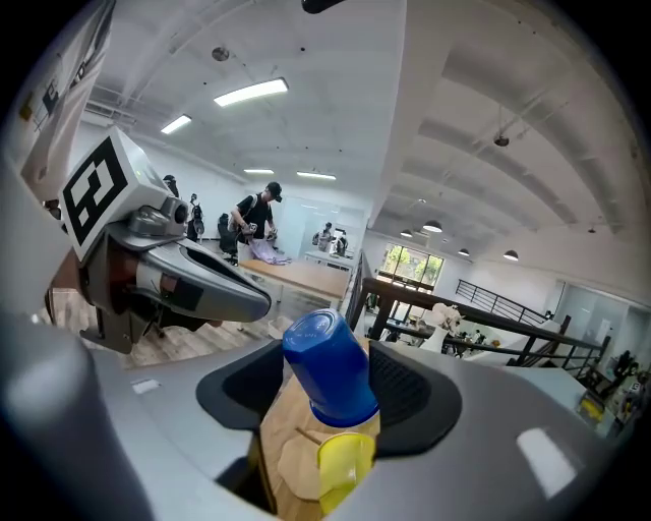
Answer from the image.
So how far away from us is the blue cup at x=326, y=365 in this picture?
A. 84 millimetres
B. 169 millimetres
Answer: A.
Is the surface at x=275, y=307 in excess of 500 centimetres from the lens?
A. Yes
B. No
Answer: B.
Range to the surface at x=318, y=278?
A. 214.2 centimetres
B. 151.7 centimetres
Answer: B.
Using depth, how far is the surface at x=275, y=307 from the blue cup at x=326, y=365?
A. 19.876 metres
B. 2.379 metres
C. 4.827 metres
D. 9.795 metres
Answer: B.
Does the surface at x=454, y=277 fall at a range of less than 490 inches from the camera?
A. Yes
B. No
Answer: A.
